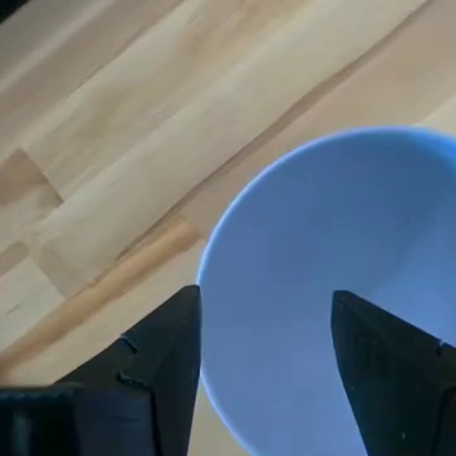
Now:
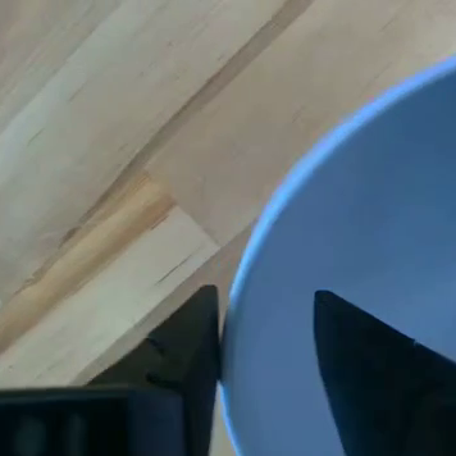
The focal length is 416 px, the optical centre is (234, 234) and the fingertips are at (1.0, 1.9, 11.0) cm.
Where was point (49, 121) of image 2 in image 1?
[124, 175]
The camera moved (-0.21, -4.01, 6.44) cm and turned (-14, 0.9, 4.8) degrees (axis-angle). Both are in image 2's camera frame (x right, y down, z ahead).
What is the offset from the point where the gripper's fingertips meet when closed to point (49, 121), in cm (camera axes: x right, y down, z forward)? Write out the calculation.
In image 1: (124, 175)
Lens distortion: small
With the camera's turn undone = (124, 175) rotated by (14, -0.9, -4.8) degrees = (100, 76)
Parallax in x = 100 - 49 = 51 px
Pixels from centre = 100 - 234 = -134 px
Depth = (focal length * move right - pixels from centre * move ahead) / parallax = (416 * (-0.21) - (-134) * 6.44) / 51 = (-87.36 - (-862.96)) / 51 = 775.6 / 51 = 15.2 cm
Right of the camera = (x - centre x) * depth / focal length = (49 - 234) * 15.2 / 416 = -6.8 cm
Down from the camera = (y - centre y) * depth / focal length = (121 - 234) * 15.2 / 416 = -4.1 cm
Offset = (right, down, depth) - fingertips = (-6.8, -4.1, 15.2) - (1.0, 1.9, 11.0) = (-7.8, -6.0, 4.2) cm
Between the fingers? no
